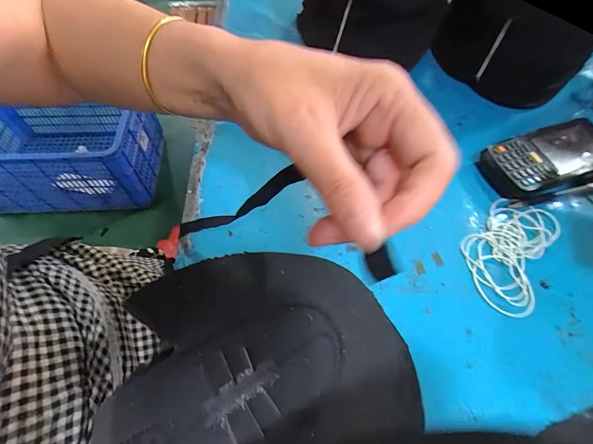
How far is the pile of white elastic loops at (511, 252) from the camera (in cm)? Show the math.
Edges: (537, 207), (501, 313)
Physical span ≈ 10.7 cm
Apparent span = √((537 - 501)² + (313 - 207)²) = 112 px
Focal length ≈ 310 px
Distance from the camera = focal length × physical span / apparent span = 310 × 10.7 / 112 = 29.6 cm
